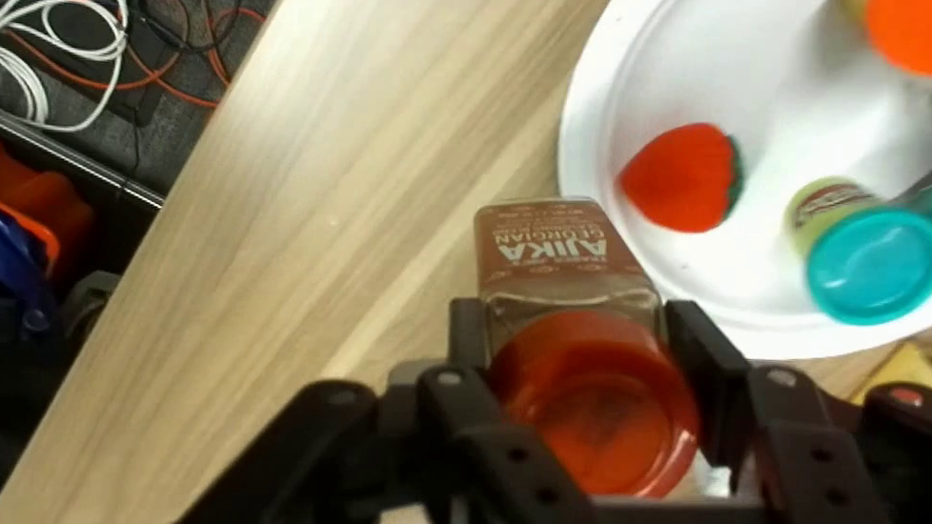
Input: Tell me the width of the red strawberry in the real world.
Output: 5.0 cm
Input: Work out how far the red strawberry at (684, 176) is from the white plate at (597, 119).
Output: ~4.7 cm
